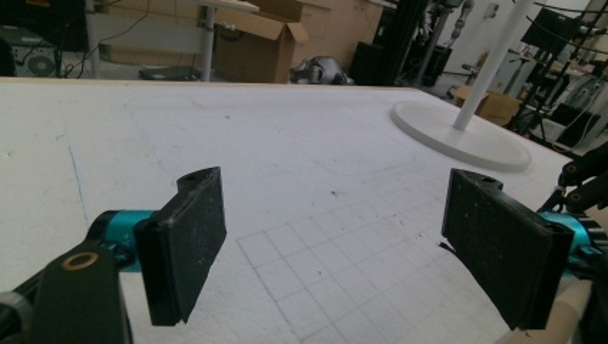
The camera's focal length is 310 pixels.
I want to know how far pixel (207, 208) is from the camera. (in centimetres) Tell me briefly. The camera's distance to pixel (207, 208) comes out to 8.5 cm.
I want to know how far pixel (146, 323) is from the camera. (in centimetres) Tell me briefly. The camera's distance to pixel (146, 323) comes out to 12.8 cm.
I want to know how far pixel (145, 201) is from the camera. (in centimetres) Tell me briefly. The camera's distance to pixel (145, 201) comes out to 19.7 cm.
I want to know how far pixel (217, 69) is from the camera. (in centimetres) Tell me briefly. The camera's distance to pixel (217, 69) comes out to 241.4 cm.
I want to know how far pixel (309, 55) is from the camera. (in centimetres) Tell me briefly. The camera's distance to pixel (309, 55) comes out to 287.7 cm.
I want to know how far pixel (511, 75) is from the camera. (in centimetres) Tell me briefly. The camera's distance to pixel (511, 75) comes out to 306.6 cm.
What's the depth to pixel (297, 287)? (in centimetres) Tell me briefly. The z-distance from the camera to pixel (297, 287) is 16.8 cm.
Pixel (511, 75) to pixel (297, 287), how far? (in centimetres) Answer in a sentence. A string stretched from pixel (511, 75) to pixel (297, 287) would measure 371.0 cm.
